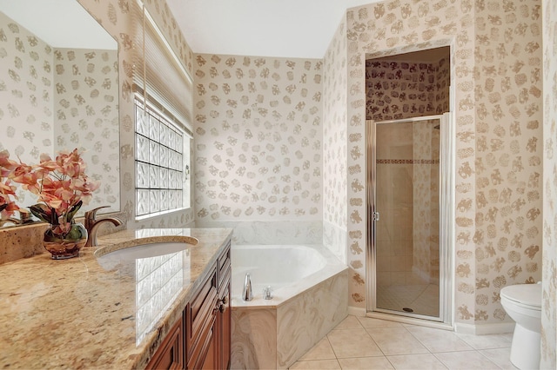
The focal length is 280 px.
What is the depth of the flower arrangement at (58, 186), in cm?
92.2
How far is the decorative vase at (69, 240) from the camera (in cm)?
91.9
